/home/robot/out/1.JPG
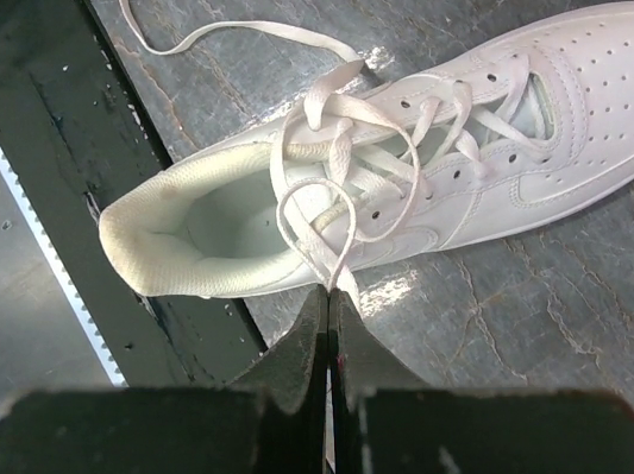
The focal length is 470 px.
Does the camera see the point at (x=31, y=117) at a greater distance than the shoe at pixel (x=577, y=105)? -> yes
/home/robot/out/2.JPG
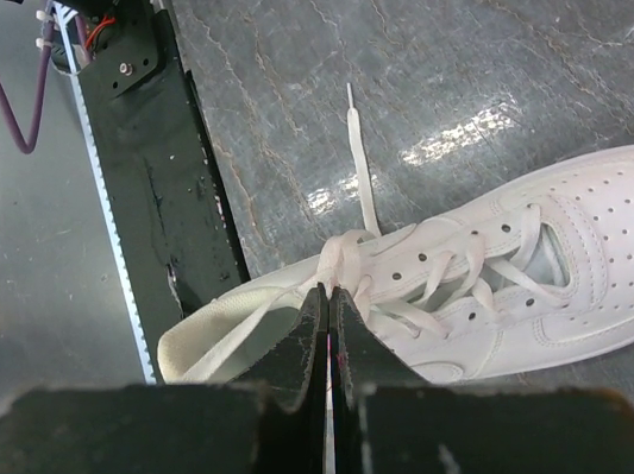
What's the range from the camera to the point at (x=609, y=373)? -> 24.2 centimetres
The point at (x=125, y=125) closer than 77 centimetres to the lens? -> yes
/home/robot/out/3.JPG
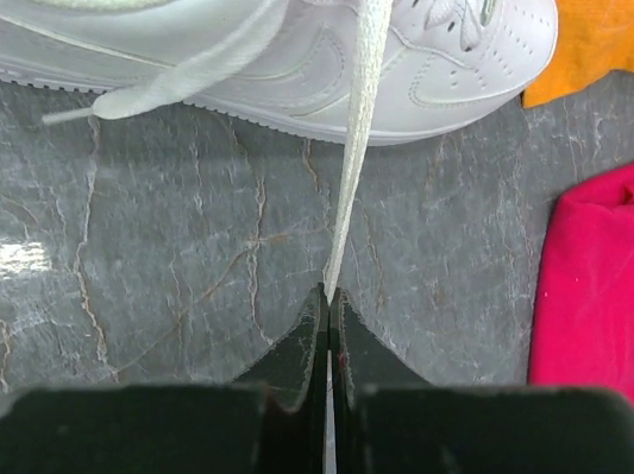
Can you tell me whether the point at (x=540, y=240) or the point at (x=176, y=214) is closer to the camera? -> the point at (x=176, y=214)
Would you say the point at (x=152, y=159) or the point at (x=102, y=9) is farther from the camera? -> the point at (x=152, y=159)
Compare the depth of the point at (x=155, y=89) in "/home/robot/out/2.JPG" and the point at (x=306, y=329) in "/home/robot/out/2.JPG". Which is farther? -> the point at (x=155, y=89) in "/home/robot/out/2.JPG"
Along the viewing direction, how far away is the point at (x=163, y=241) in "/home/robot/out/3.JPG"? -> 20.1 centimetres
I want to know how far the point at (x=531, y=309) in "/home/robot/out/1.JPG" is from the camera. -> 26.7 centimetres
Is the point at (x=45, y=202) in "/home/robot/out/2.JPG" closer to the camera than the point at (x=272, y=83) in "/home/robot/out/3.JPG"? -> no
